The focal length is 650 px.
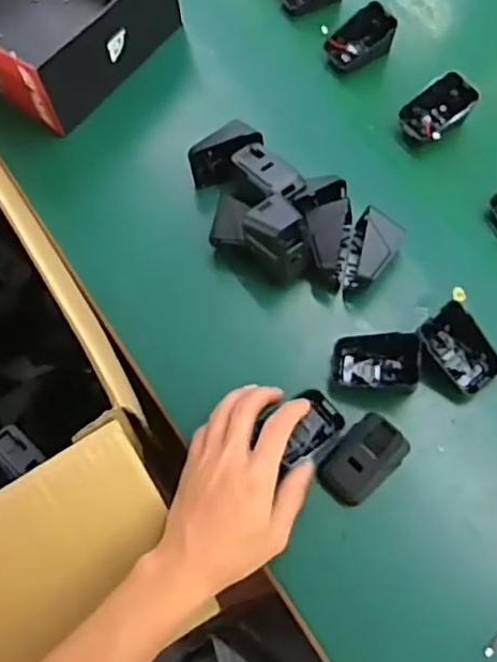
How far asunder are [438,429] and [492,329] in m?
0.103

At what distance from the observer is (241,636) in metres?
0.576

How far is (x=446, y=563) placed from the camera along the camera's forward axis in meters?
0.473

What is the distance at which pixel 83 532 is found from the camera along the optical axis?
1.449 feet

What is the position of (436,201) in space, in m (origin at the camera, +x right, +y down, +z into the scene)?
(0.178, -0.123, 0.620)

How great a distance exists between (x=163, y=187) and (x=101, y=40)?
0.522 ft

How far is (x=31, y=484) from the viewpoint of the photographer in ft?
1.425

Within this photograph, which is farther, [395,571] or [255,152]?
[255,152]

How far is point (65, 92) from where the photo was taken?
60.4 centimetres

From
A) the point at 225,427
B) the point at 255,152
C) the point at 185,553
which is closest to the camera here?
the point at 185,553

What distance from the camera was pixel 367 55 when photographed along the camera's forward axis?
65.9cm

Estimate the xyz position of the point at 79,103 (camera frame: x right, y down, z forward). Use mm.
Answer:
(-165, -222, 625)

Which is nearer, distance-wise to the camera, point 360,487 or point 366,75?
point 360,487

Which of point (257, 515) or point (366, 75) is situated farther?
point (366, 75)

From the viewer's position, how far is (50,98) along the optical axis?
0.591m

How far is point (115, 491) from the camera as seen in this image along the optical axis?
45.1 centimetres

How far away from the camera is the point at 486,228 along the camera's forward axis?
58.4 cm

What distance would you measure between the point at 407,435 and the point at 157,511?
20.1 centimetres

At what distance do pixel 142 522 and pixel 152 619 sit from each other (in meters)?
0.069

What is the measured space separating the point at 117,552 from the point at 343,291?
27.9 cm

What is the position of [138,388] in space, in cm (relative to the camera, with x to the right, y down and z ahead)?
(-9.3, 4.8, 54.4)

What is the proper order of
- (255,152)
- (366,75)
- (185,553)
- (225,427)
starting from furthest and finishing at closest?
(366,75), (255,152), (225,427), (185,553)

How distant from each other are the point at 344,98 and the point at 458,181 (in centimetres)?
15.5
